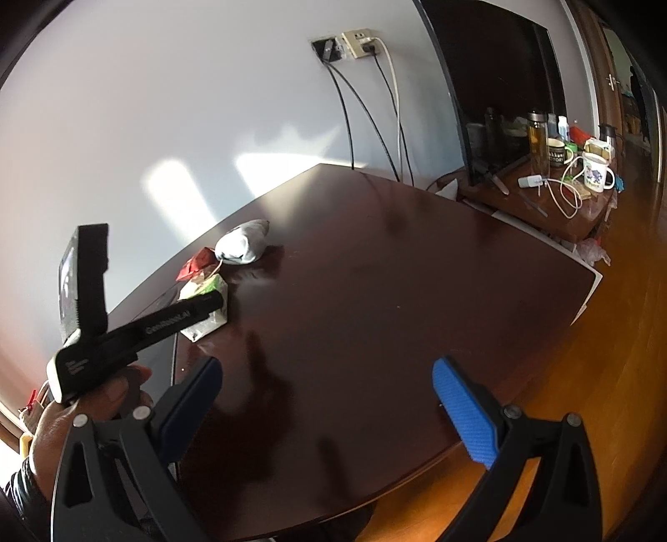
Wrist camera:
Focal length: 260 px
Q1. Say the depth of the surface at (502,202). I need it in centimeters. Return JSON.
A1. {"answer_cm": 51.3}

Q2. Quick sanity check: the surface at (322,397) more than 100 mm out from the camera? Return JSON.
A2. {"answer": true}

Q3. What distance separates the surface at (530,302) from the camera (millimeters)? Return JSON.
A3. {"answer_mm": 130}

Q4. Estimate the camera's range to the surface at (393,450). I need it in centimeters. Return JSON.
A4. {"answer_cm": 10.9}

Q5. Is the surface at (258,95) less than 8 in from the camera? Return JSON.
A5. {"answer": false}

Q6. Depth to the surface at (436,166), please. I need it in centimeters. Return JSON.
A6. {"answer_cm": 68.7}

